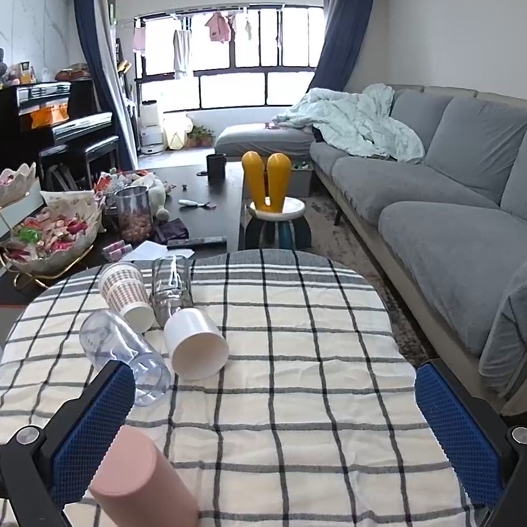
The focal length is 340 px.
I'm about to grab the white cup @ (196,342). How wide is it? Round it. Answer: 6cm.
If you measured from the camera, would the checked tablecloth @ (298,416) or the patterned paper cup @ (127,292) be closer? Answer: The checked tablecloth.
depth check: the pink cup @ (144,489) vs the grey sofa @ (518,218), which is farther Answer: The grey sofa.
What's the z-distance of the white cup @ (196,342) from the camera? Round it. Answer: 35cm.
